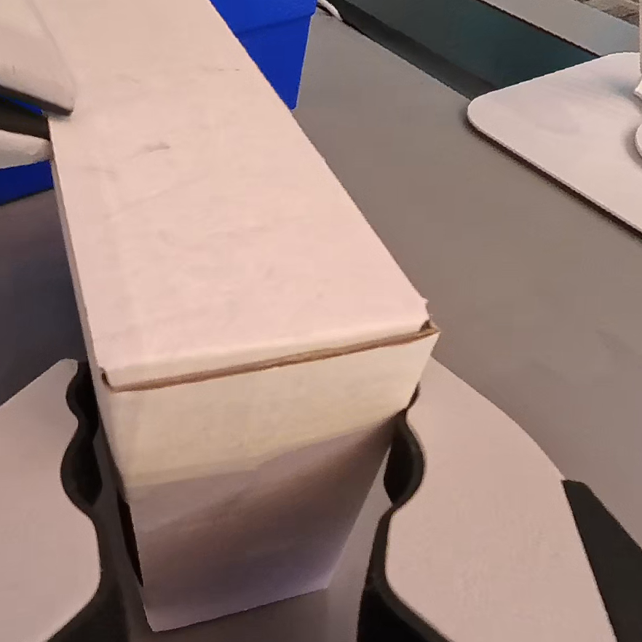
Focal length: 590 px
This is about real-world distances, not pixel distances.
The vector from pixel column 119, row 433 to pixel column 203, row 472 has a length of 0.02 meters.
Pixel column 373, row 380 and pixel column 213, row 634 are 0.10 meters apart.
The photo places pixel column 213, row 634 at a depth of 0.15 meters.
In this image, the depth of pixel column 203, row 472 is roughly 0.10 meters.
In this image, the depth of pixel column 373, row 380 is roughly 0.10 meters.
